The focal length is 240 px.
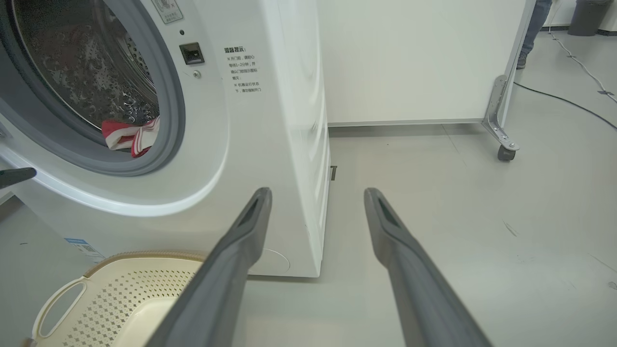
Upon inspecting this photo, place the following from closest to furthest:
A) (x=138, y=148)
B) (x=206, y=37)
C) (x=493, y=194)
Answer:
(x=206, y=37)
(x=138, y=148)
(x=493, y=194)

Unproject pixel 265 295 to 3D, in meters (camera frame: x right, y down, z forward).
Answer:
(-0.090, 0.226, 0.511)

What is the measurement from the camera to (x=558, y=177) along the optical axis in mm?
670

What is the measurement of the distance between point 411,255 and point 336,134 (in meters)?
0.981

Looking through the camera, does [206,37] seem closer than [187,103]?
Yes

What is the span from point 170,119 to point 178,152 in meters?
0.053

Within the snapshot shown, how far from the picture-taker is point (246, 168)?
0.321 m

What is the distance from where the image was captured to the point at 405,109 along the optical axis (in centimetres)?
84.3

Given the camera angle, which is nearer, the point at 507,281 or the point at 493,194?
the point at 507,281

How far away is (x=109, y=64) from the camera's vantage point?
57.7 centimetres

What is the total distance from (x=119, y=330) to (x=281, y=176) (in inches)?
18.64

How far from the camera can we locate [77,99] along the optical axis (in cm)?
44.8

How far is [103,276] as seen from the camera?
0.438 meters

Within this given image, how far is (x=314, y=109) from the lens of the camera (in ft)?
1.574

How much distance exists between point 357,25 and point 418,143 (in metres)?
0.458

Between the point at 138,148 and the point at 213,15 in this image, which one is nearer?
the point at 213,15

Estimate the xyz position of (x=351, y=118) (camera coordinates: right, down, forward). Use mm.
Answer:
(163, -271, 894)

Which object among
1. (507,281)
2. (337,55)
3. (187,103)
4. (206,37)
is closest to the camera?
(206,37)

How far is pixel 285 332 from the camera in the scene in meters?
0.447

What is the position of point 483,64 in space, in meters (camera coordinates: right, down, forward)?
(0.542, -0.386, 0.713)

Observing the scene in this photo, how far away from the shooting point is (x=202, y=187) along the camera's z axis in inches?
14.60

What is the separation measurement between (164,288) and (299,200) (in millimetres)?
381

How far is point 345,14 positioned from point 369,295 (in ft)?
2.453
